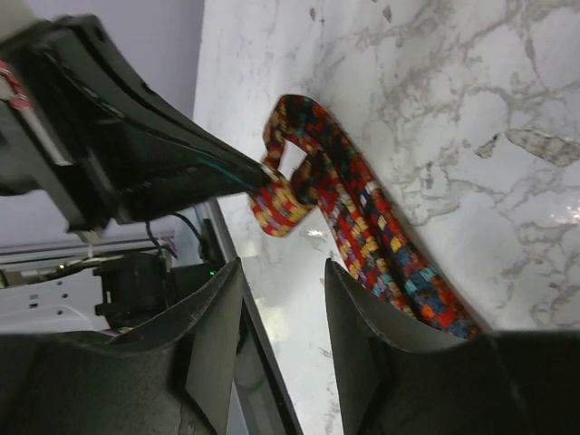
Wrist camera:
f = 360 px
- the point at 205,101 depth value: 20.1 inches
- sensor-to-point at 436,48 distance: 6.2 inches
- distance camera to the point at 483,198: 5.6 inches
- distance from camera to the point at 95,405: 1.6 inches
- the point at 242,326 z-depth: 16.9 inches
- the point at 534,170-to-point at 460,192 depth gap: 1.1 inches
